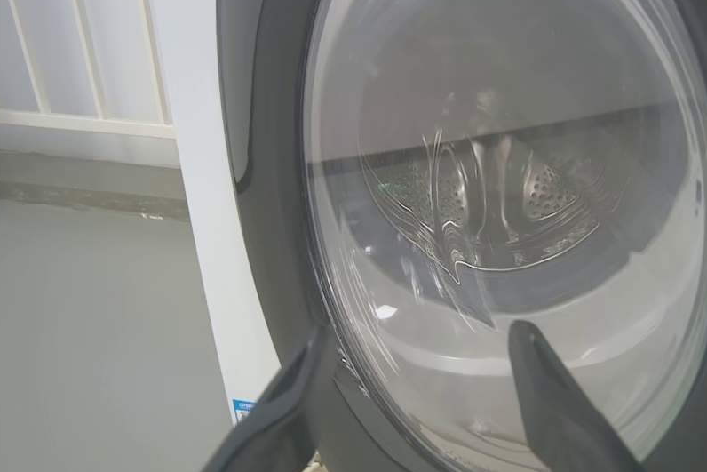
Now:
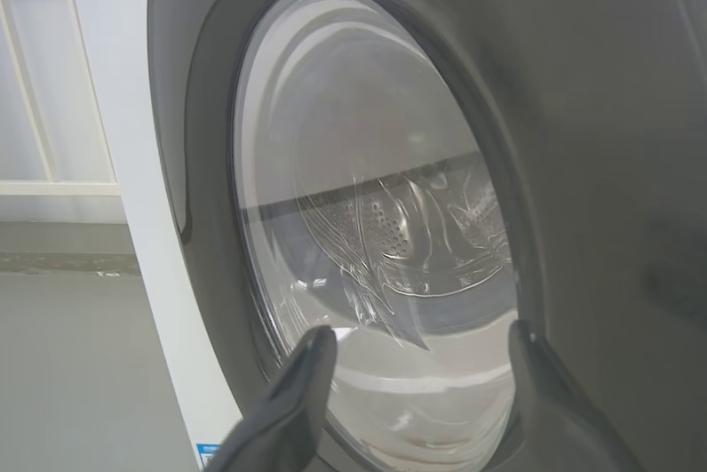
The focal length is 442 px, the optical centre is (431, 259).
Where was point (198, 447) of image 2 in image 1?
[234, 403]
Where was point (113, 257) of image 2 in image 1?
[158, 200]
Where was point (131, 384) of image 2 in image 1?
[170, 329]
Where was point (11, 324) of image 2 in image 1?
[56, 258]
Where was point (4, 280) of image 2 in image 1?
[52, 214]
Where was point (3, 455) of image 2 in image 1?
[43, 388]
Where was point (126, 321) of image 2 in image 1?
[167, 265]
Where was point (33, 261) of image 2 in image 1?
[80, 198]
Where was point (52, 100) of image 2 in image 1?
[106, 36]
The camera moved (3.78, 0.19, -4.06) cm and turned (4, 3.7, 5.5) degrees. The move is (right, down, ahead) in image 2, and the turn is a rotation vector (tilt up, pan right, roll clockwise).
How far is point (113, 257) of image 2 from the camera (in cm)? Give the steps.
In image 1: (158, 200)
Lens distortion: small
Corrected for the turn = (158, 200) rotated by (-4, -3.7, -5.5) degrees = (115, 258)
Shift in x = 115 − 113 = 2 px, too small to triangulate
Depth ≈ 126.7 cm
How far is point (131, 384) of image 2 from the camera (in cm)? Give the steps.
In image 1: (170, 329)
Lens distortion: small
Corrected for the turn = (170, 329) rotated by (-4, -3.7, -5.5) degrees = (135, 392)
Shift in y = 392 − 384 = 8 px, too small to triangulate
Depth ≈ 84.2 cm
